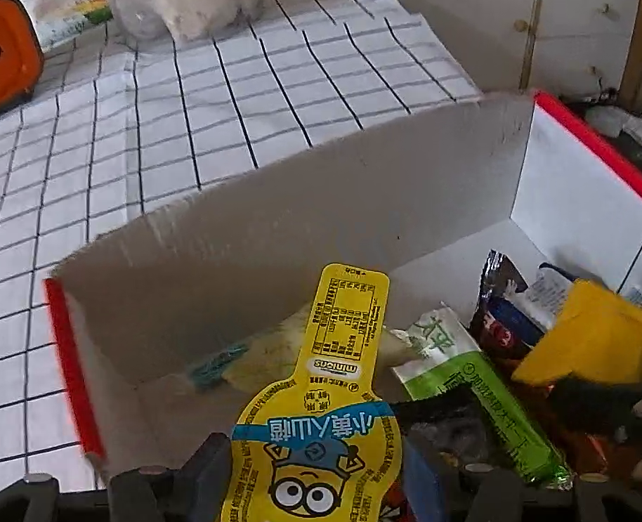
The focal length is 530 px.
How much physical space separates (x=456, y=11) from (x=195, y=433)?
2.364 feet

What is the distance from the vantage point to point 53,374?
305 millimetres

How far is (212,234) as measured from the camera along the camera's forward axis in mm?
249

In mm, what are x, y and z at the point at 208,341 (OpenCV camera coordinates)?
(-65, 46, 294)

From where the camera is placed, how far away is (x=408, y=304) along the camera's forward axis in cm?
31.6

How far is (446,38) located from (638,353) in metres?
0.724

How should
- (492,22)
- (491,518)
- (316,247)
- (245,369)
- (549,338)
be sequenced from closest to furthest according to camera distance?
1. (491,518)
2. (549,338)
3. (245,369)
4. (316,247)
5. (492,22)

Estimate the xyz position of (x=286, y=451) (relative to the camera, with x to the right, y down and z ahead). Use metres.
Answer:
(-0.010, 0.053, 0.141)

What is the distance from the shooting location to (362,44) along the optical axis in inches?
21.41

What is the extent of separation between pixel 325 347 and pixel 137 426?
131 millimetres

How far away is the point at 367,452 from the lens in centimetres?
14.2

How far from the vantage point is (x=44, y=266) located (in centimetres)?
36.8

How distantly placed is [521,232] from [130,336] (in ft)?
0.856

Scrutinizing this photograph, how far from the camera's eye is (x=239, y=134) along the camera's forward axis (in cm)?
44.8

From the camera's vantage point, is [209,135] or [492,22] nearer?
[209,135]

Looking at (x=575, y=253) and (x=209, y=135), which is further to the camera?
(x=209, y=135)

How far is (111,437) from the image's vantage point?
182 mm
